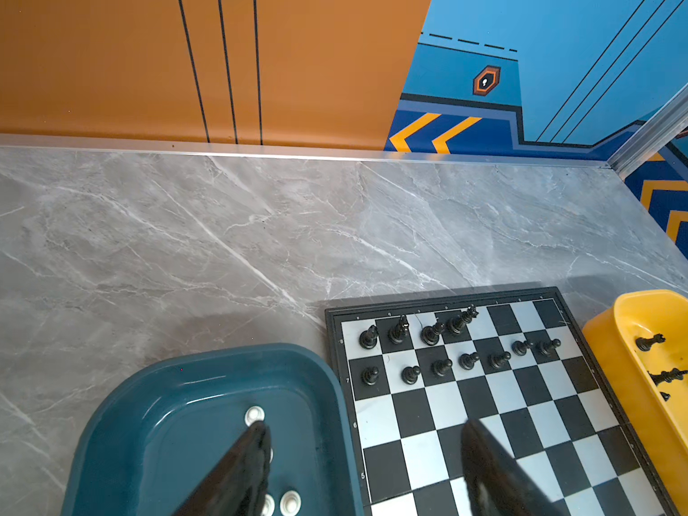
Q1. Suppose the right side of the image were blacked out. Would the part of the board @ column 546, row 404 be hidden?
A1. yes

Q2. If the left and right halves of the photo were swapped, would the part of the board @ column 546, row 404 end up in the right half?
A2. no

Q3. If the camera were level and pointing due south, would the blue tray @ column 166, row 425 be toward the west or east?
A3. east

